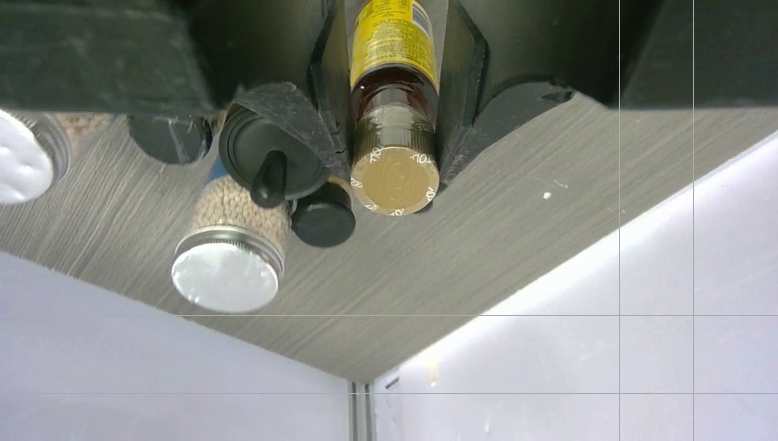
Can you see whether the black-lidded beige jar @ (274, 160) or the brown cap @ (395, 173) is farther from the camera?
the black-lidded beige jar

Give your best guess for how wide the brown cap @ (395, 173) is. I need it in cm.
2.5cm

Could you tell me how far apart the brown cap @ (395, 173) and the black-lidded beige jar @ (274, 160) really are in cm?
10.2cm

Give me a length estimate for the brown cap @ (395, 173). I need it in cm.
3.5cm

